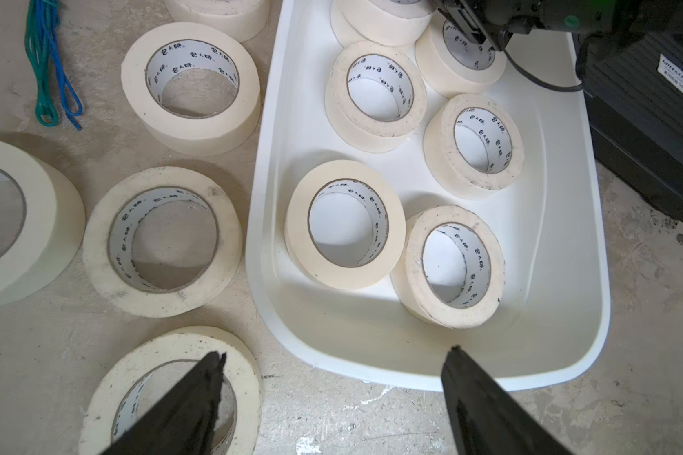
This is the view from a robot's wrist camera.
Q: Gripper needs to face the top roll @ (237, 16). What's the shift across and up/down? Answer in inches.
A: Move 4.1 inches left and 5.1 inches up to align with the top roll @ (237, 16).
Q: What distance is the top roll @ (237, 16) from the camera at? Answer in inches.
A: I'd say 11.2 inches.
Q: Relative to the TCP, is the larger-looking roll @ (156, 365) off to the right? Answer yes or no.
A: No
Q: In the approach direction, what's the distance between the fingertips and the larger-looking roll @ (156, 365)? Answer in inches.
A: Approximately 2.7 inches.
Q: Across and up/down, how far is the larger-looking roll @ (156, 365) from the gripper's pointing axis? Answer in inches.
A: To line the gripper up with the larger-looking roll @ (156, 365) in its own frame, it should move 5.2 inches left and 3.8 inches down.
